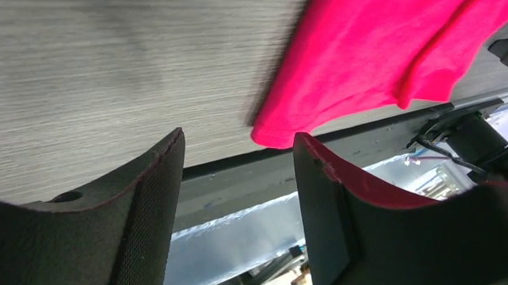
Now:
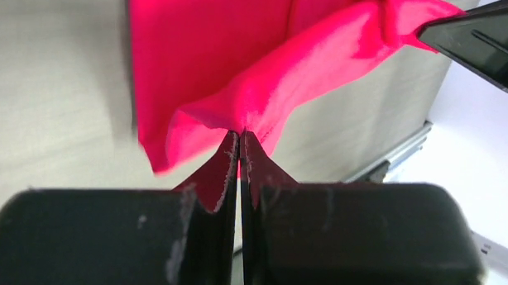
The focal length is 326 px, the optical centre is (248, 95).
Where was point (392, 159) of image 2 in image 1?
[505, 100]
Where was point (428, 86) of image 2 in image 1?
out of view
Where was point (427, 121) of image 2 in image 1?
out of view
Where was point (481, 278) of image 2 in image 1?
on the gripper
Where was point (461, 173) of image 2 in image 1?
out of view
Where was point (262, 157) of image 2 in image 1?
on the gripper
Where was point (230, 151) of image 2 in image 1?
on the gripper
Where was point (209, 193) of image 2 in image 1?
on the gripper
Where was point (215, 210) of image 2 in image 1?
on the gripper
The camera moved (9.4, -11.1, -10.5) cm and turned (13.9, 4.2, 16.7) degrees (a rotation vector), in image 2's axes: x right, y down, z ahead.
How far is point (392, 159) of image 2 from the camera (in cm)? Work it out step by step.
In image 1: (505, 100)
Lens distortion: small
With the camera's turn undone = (505, 100) rotated by (-13.9, -4.2, -16.7) degrees = (472, 109)
Parallax in x = 472 − 392 = 80 px
Pixels from centre = 472 − 248 = 224 px
Depth = (focal length × move right − pixels from centre × move ahead) ÷ parallax = (326 × 9.4 − 224 × (-10.5)) ÷ 80 = (3064.4 − (-2352)) ÷ 80 = 5416.4 ÷ 80 = 67.7 cm
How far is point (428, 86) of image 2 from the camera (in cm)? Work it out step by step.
In image 1: out of view, so can't triangulate
Depth ≈ 63.0 cm
